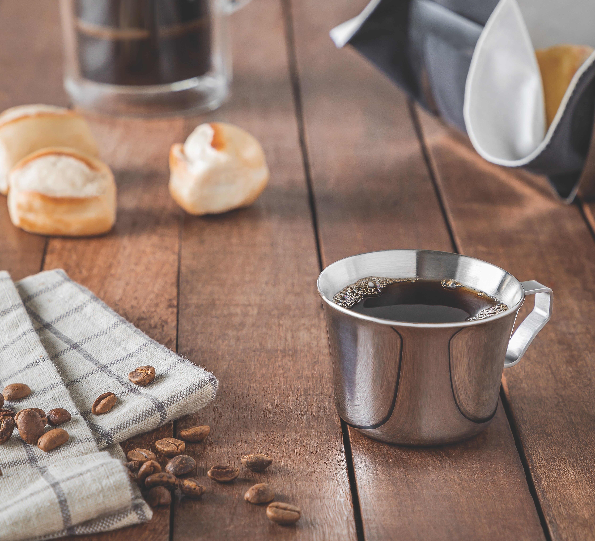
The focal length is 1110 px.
The estimated width of the stainless steel cup is 80 millimeters.
In reality, the bread roll at (62,193) is 52 millimeters wide.
From where the picture was taken, the cup handle at (530,321) is about 414 millimeters away.
In real life, the metal cup rim is about 68 millimeters long.
The actual distance between the cup handle at (530,321) and the bread roll at (62,193) is close to 244 millimeters.
Between the bread roll at (62,193) and the stainless steel cup, the one that comes first in depth is the stainless steel cup.
